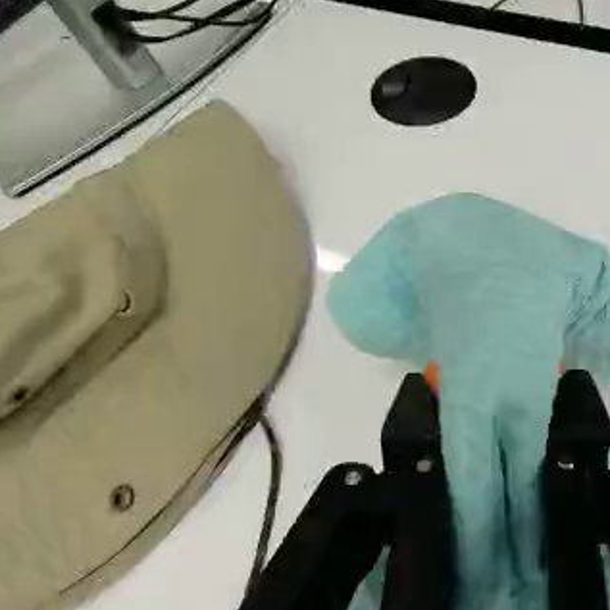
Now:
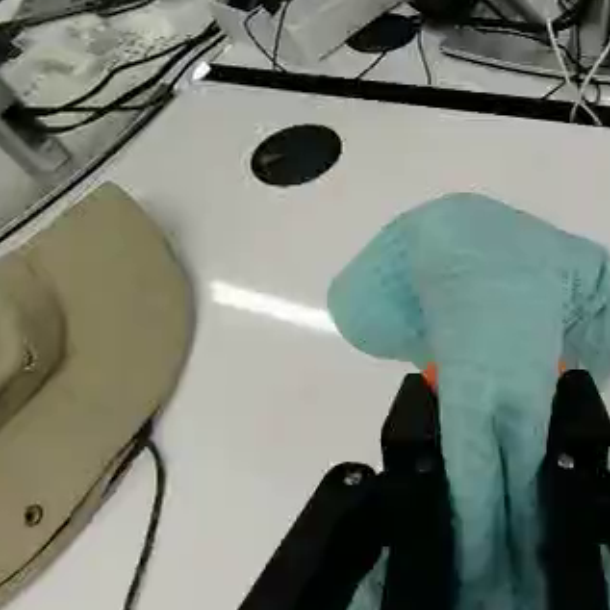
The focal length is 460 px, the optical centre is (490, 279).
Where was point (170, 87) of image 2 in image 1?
[270, 5]
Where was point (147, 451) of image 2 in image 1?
[259, 430]
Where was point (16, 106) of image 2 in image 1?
[109, 6]
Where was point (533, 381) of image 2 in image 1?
moved
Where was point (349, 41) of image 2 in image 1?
out of view
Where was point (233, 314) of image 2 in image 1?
hidden
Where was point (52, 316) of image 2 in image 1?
[153, 253]
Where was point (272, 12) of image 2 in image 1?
out of view
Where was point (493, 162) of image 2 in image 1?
out of view
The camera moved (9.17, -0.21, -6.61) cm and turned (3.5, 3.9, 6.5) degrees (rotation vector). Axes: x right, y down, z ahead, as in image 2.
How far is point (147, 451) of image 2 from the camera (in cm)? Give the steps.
Same point in image 1: (259, 430)
Lens distortion: small
With the camera's turn undone = (259, 430) rotated by (-3.5, -3.9, -6.5) degrees = (234, 497)
Shift in x = 234 - 147 = 87 px
Pixels from centre = 234 - 490 = -256 px
Depth = (focal length · move right - pixels from centre · move ahead) / shift = (460 · 9.17 - (-256) · (-6.61)) / 87 = (4218.2 - 1692.16) / 87 = 2526.04 / 87 = 29.0 cm
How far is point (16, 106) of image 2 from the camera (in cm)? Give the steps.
Same point in image 1: (109, 6)
Lens distortion: too large to triangulate
Depth ≈ 45.8 cm
